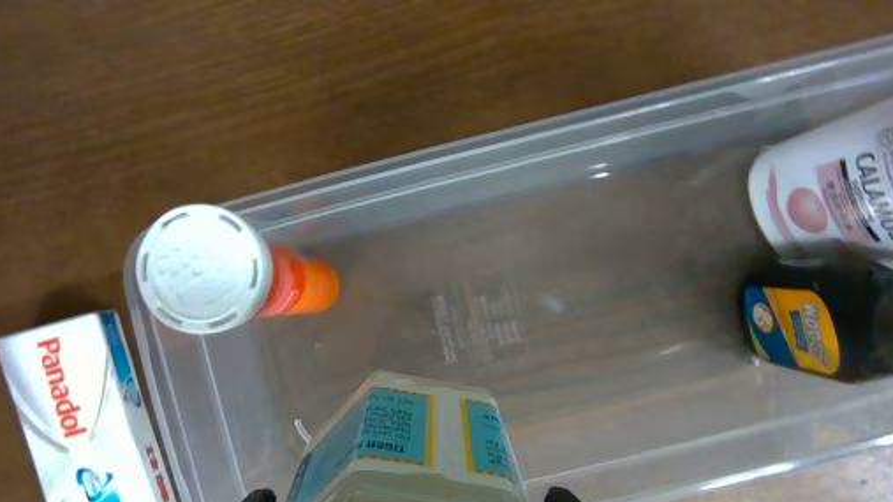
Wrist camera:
From which side of the photo should a sideways-moving cover start so that the dark bottle at [844, 323] stays visible longer than the white cap at [201, 252], right or left?
(A) right (B) left
Answer:
(B)
Trading the positions of the white cap at [201, 252] and the dark bottle at [844, 323], which of them, the white cap at [201, 252] or the dark bottle at [844, 323], moves to the left?
(A) the white cap (B) the dark bottle
Answer:
(B)
